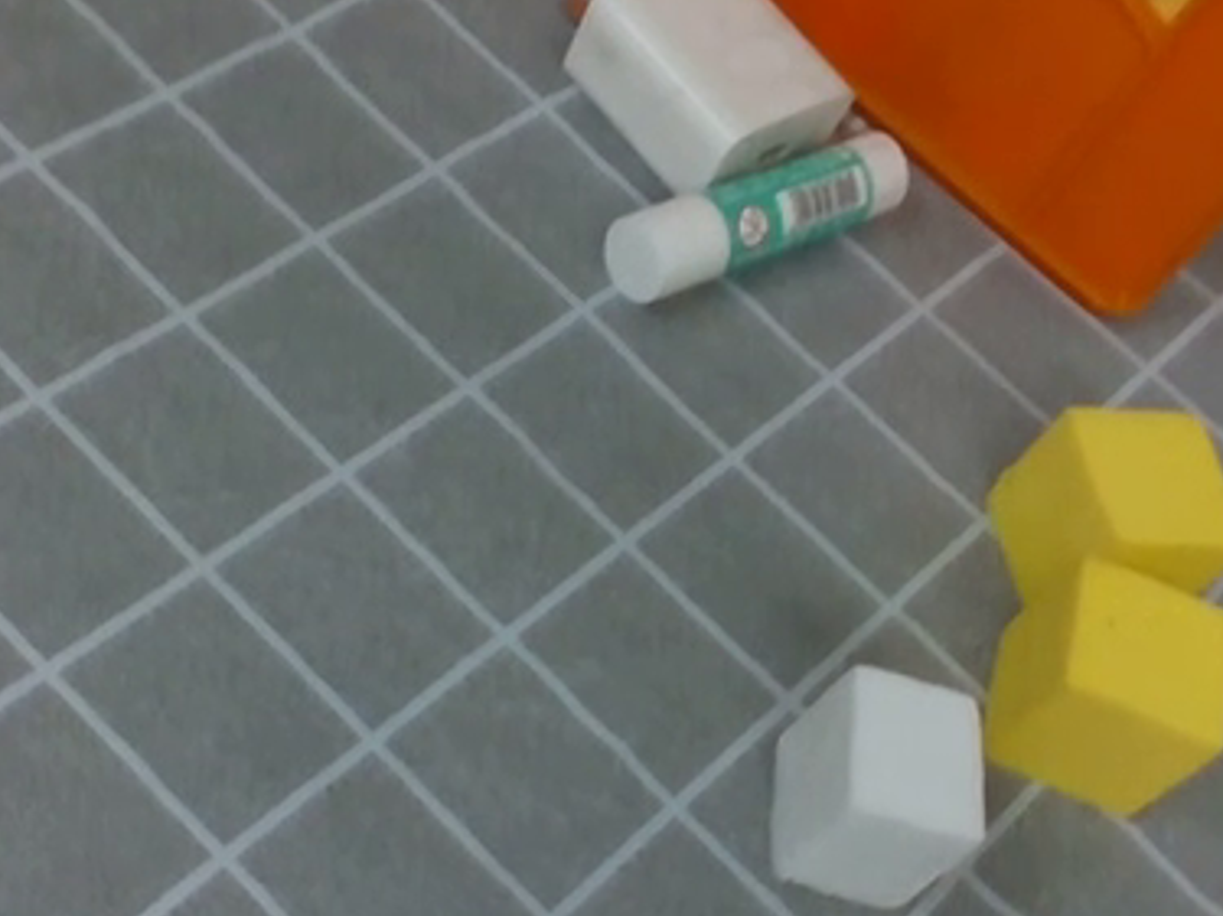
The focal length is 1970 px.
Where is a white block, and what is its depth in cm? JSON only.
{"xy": [878, 777], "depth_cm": 35.7}
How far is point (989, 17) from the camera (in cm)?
47.2
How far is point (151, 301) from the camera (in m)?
0.405
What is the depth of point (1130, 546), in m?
0.409
